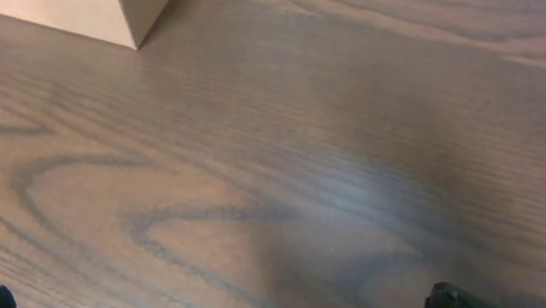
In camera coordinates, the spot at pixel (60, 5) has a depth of 32.4cm.
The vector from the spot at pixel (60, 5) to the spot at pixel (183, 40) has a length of 10.4cm.
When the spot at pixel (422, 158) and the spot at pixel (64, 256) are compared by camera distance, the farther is the spot at pixel (422, 158).
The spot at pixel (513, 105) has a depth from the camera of 33.1cm.
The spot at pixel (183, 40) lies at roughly 35.1cm from the camera.
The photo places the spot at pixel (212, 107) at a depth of 31.9cm.
